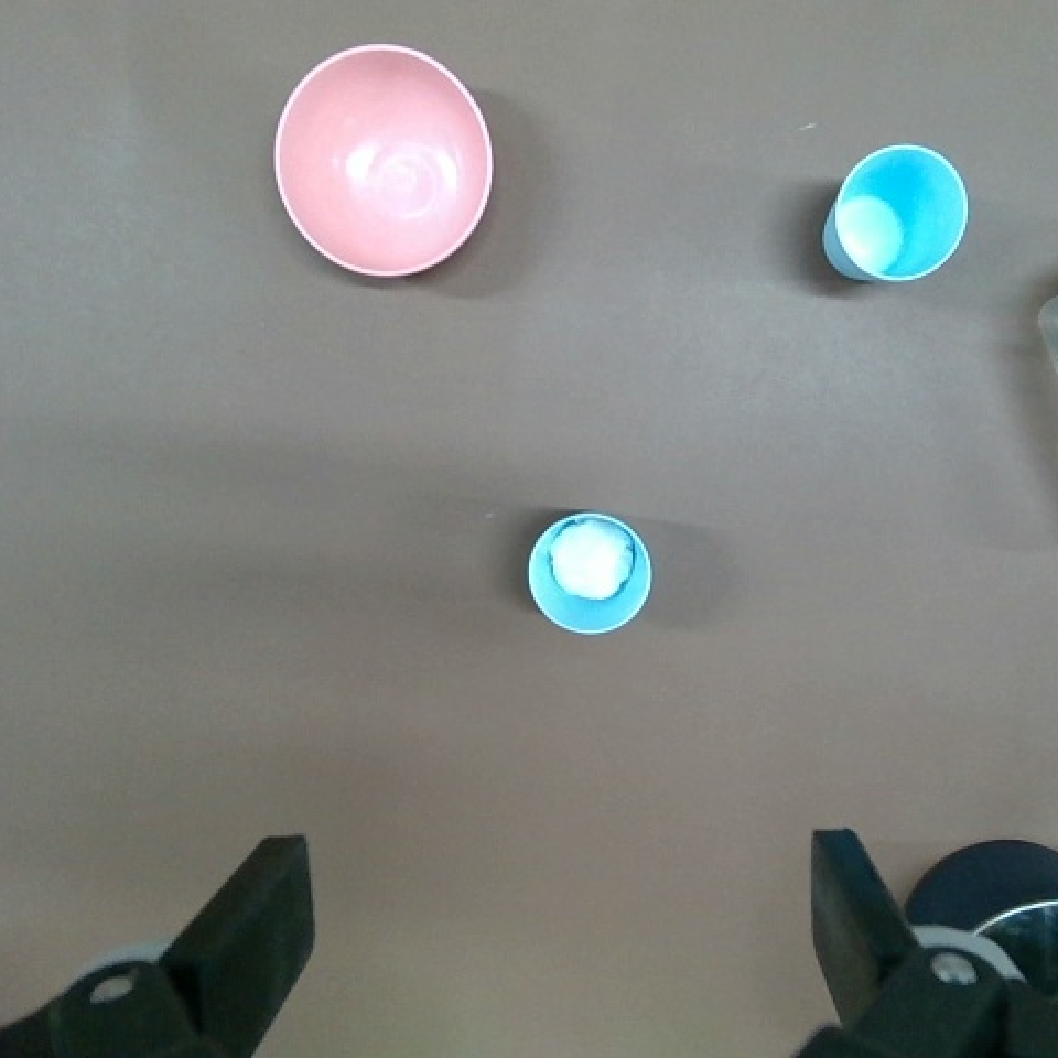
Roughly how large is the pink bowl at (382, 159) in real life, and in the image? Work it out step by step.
True size ≈ 13.3 cm
Edge pixels: (303, 80), (463, 240)
Apparent size = √((463 − 303)² + (240 − 80)²) = 226 px
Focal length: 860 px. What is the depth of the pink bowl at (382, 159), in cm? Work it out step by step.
Distance from the camera = focal length × true size / apparent size = 860 × 13.3 / 226 = 50.6 cm
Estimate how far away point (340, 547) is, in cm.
60.9
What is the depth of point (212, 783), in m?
0.645
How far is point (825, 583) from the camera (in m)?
0.608
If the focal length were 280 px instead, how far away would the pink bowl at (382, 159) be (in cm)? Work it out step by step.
Distance from the camera = focal length × true size / apparent size = 280 × 13.3 / 226 = 16.5 cm
